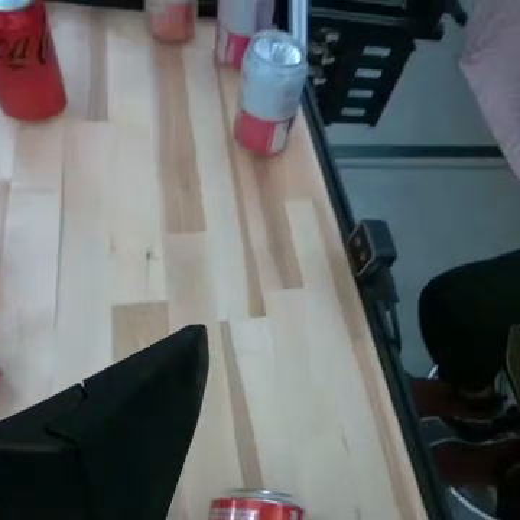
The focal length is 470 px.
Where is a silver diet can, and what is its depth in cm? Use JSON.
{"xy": [275, 65], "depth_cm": 45.4}
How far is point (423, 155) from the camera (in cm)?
205.0
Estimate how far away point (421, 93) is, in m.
2.33
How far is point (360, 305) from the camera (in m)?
0.47
